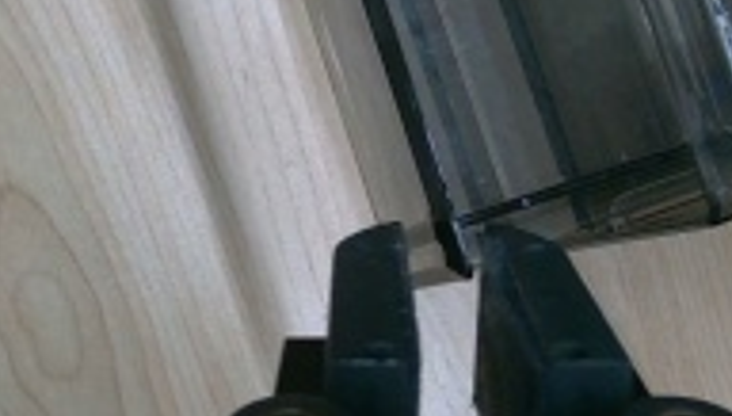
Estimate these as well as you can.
In this image, the depth of point (173,93) is roughly 0.19 m.
Seen from the camera, point (406,391) lies at a depth of 0.08 m.
Point (684,387) is at a depth of 0.21 m.
Looking through the camera, point (215,131) is about 0.20 m away.
Point (650,337) lies at a distance from point (215,131) of about 0.12 m.
From point (131,349) to point (611,391) it is 0.14 m.
Point (131,349) sits 0.19 m from the camera.
